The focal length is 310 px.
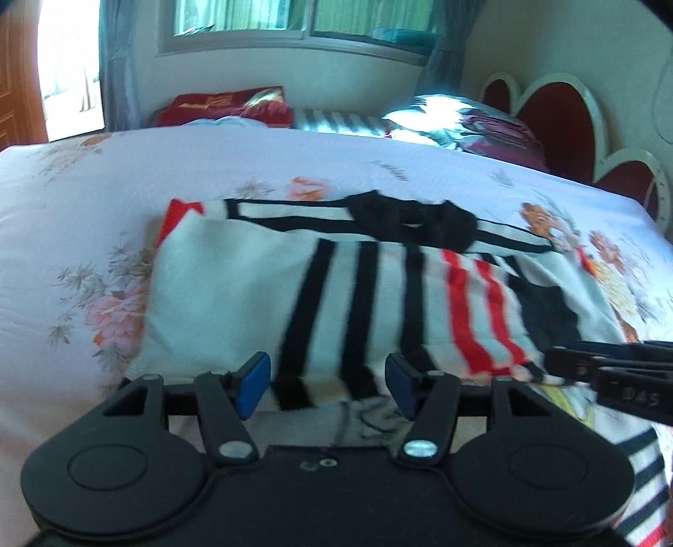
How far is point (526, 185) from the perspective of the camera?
48.2 cm

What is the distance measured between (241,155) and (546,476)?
0.442 meters

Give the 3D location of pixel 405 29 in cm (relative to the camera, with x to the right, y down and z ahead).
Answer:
(51.7, -175.7, 156.6)

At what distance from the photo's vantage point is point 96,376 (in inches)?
6.12

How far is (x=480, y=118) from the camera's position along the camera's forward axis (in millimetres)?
925

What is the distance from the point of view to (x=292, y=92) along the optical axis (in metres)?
1.557

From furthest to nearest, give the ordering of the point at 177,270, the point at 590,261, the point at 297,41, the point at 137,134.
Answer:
1. the point at 297,41
2. the point at 137,134
3. the point at 590,261
4. the point at 177,270

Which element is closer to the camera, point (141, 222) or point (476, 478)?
point (476, 478)

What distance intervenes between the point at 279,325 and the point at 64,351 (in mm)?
165

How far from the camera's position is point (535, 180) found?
1.678 feet

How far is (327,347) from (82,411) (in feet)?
0.541

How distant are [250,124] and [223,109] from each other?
54.1cm

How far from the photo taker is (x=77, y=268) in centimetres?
21.7

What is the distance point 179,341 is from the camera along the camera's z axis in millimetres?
179

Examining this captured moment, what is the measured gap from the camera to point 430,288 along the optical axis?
227 mm

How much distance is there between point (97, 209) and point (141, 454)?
13.42 inches

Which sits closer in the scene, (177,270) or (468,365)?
(468,365)

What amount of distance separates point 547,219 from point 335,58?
1.635 m

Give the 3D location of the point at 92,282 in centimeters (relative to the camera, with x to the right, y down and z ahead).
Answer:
(-20.3, -0.3, 21.1)

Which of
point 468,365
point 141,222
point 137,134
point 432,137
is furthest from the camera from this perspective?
point 432,137

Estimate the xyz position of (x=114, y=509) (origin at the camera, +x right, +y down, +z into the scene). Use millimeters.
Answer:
(-39, 40, 35)

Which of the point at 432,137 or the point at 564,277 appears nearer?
the point at 564,277

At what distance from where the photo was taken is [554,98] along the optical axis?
1.029 meters
